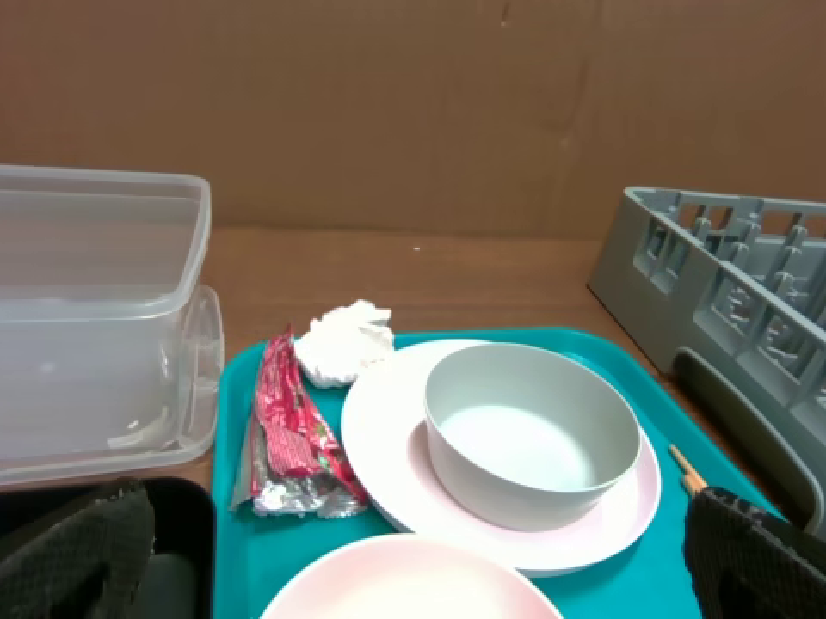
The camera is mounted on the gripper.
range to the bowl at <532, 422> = 36.3 cm.
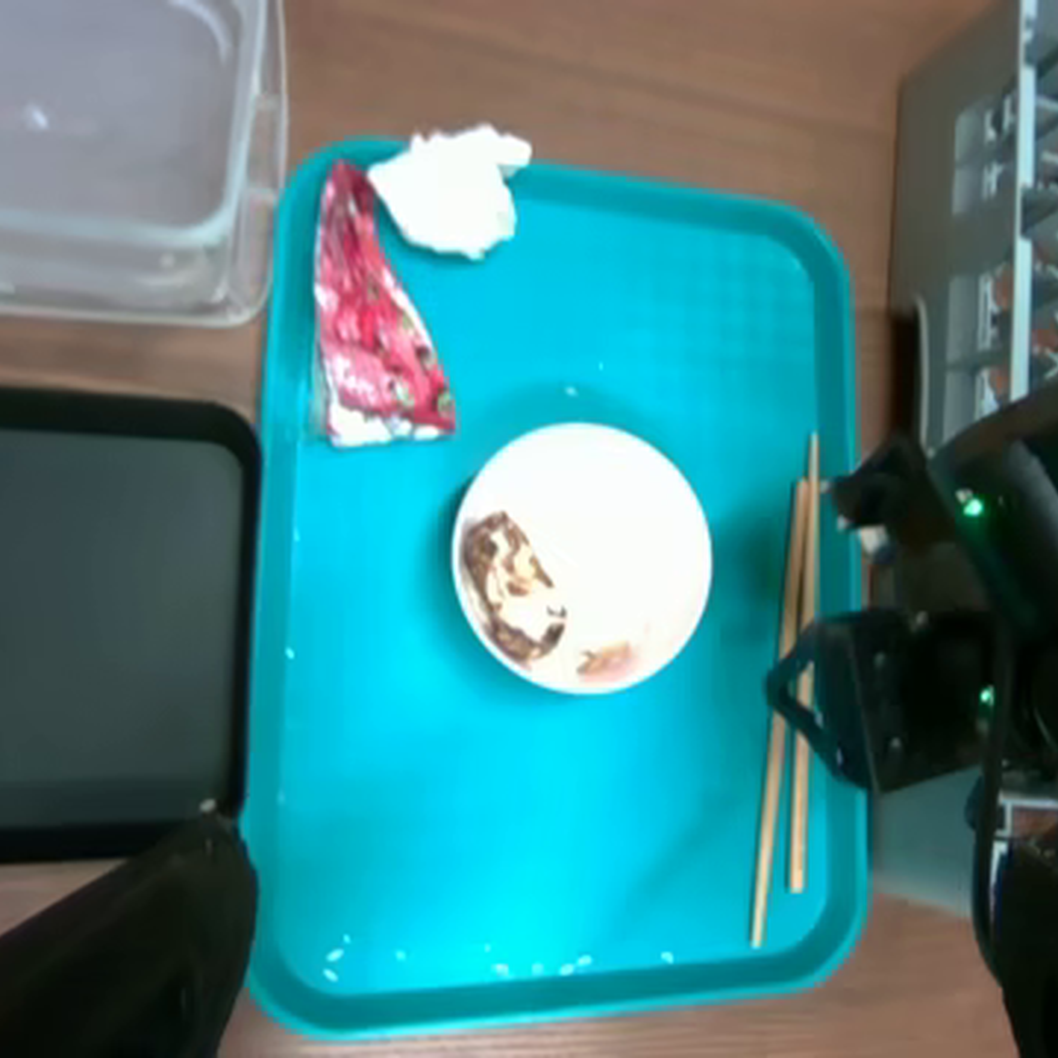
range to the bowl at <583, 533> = 46.2 cm.
